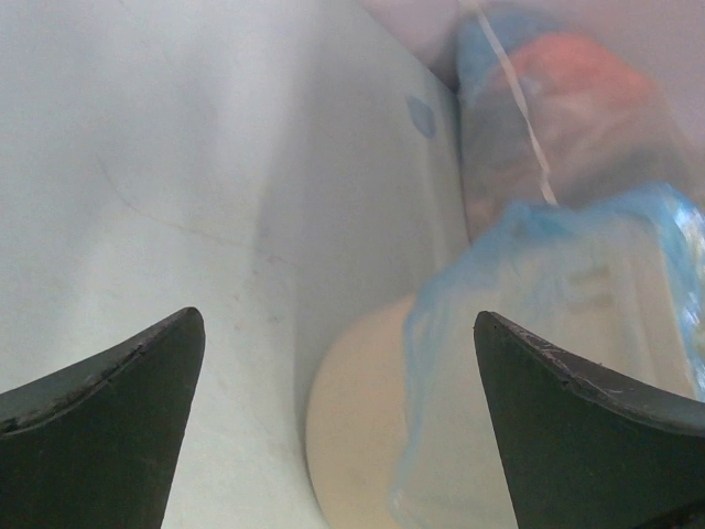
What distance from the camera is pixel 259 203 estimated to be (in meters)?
0.38

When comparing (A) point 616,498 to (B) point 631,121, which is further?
(B) point 631,121

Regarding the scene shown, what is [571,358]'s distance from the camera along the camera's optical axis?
10.4 centimetres

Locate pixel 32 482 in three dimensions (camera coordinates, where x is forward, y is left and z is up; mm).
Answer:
(68, 47, -32)

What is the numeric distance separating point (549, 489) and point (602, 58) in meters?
0.61

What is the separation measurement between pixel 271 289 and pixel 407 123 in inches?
12.61

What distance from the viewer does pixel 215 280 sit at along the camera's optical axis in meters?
0.33

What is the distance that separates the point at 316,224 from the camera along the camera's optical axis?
0.42m

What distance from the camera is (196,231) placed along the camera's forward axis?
0.33 m

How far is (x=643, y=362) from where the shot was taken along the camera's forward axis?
0.555 ft

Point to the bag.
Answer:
(588,287)

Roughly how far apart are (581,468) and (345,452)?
0.801 feet

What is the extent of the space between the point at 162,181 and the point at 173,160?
21mm

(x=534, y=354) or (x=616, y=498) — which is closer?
(x=616, y=498)

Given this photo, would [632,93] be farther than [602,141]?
Yes

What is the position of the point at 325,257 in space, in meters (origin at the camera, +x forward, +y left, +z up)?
(0.414, 0.024, 0.006)

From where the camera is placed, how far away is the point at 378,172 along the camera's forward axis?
509 millimetres

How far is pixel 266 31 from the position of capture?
17.58 inches
